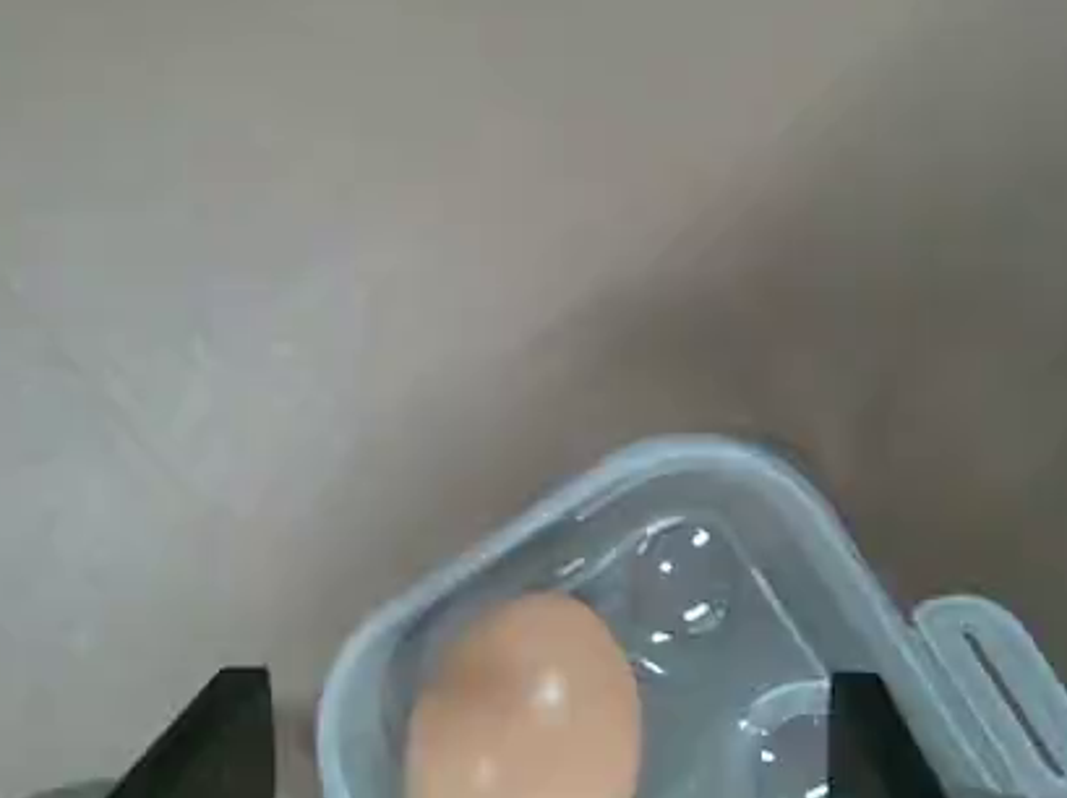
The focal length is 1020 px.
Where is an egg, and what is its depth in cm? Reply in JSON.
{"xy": [520, 754], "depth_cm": 17.6}
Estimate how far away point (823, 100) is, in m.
0.21
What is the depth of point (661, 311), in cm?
20.8
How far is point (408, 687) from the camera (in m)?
0.20
